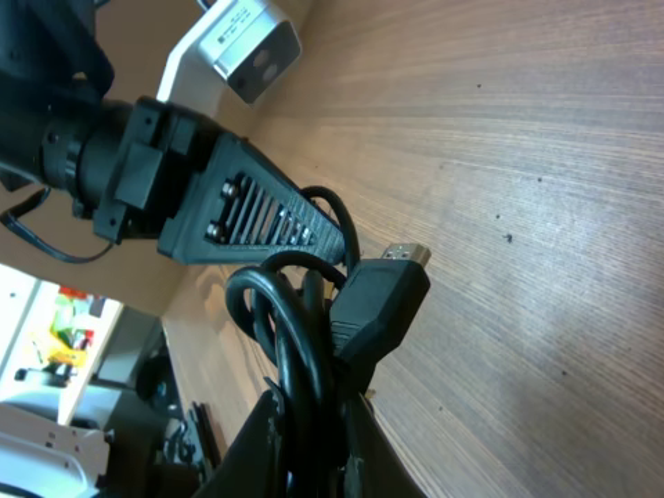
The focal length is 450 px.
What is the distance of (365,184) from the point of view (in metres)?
0.536

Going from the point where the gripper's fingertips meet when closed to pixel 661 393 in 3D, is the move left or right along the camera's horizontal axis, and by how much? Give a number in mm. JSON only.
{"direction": "right", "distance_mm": 177}

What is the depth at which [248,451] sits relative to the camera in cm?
6.6

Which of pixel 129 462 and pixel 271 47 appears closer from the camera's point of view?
pixel 271 47

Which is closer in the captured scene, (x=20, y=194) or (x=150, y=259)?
(x=20, y=194)

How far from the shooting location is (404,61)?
22.07 inches

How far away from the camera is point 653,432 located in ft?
0.777

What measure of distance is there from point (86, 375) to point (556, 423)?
2285 mm

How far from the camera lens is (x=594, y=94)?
33.4 cm

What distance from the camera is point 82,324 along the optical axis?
2211mm

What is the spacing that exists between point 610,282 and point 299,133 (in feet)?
1.850

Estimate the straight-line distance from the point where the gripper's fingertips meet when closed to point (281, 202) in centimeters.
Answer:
13.0

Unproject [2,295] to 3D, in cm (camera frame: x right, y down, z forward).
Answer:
(-167.4, 23.5, 219.8)

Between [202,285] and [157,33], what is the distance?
492mm

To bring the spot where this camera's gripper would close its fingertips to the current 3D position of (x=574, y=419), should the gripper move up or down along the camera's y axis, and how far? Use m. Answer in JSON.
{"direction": "down", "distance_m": 0.066}

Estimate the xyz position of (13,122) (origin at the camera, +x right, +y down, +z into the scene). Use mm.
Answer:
(-156, -62, 211)

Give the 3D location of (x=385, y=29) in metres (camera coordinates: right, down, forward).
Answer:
(0.075, -0.309, 0.631)

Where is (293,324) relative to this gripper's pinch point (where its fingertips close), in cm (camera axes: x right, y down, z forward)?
(-0.5, -1.7, 0.8)

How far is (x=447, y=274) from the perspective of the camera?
386 millimetres

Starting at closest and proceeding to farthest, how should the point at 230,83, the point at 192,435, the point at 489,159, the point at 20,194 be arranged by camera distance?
the point at 230,83 < the point at 489,159 < the point at 192,435 < the point at 20,194

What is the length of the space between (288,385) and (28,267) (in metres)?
1.000

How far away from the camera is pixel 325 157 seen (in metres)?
0.644

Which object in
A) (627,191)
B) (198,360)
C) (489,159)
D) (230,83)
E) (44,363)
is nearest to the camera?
(230,83)

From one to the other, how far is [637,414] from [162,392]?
2.427 m

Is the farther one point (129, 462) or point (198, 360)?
point (198, 360)

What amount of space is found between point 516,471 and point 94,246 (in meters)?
0.894

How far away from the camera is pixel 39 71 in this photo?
0.669 ft
